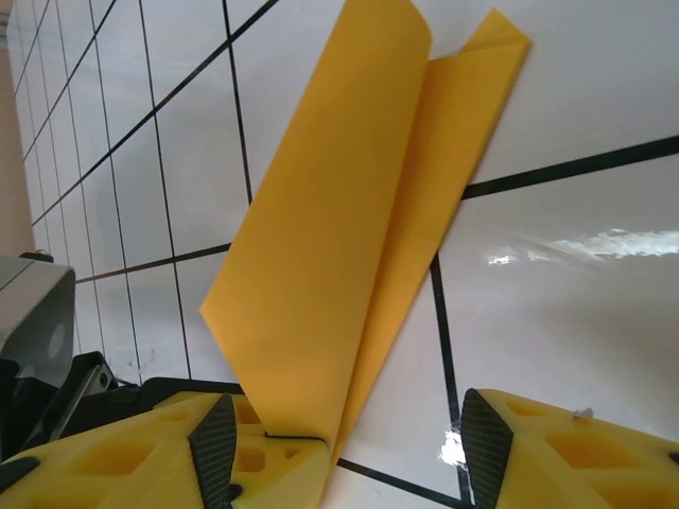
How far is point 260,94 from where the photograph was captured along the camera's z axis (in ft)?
0.631

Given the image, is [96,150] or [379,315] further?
[96,150]

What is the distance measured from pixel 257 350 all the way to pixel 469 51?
10.9 centimetres

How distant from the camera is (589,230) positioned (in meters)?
0.102

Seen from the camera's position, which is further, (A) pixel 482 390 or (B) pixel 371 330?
(B) pixel 371 330

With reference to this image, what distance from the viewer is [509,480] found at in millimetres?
69

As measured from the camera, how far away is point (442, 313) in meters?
0.135

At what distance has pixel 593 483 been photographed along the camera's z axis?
0.187 feet

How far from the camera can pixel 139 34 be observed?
0.930ft

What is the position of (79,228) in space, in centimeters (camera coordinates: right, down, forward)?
(-27.9, -3.3, 44.6)

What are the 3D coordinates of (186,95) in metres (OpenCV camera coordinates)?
(-0.090, -0.095, 0.244)

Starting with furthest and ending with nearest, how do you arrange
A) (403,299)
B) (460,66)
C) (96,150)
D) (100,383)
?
(96,150) → (100,383) → (403,299) → (460,66)

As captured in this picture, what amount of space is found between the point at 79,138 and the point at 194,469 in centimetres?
44.2

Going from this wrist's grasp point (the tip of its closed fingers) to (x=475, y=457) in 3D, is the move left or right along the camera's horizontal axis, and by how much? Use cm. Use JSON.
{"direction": "right", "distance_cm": 2.6}

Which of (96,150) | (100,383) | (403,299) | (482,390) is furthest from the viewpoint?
(96,150)

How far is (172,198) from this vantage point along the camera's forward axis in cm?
27.0

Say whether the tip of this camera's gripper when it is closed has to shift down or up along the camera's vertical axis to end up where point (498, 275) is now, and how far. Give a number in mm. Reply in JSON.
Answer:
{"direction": "up", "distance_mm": 30}

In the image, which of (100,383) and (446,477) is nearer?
(446,477)

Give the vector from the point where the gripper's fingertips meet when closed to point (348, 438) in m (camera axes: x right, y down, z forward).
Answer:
(0.002, 0.039, 0.079)

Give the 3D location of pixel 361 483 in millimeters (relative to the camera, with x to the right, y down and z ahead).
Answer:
(9, 91, 170)

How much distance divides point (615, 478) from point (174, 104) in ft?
0.896

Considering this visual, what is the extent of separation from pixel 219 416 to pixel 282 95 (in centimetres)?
14.1

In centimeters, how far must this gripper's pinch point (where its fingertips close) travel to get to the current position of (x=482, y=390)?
2.9

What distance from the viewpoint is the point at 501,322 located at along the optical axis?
0.397ft

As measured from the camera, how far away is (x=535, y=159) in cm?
11.0

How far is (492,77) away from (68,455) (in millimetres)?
127

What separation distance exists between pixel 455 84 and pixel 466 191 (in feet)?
0.102
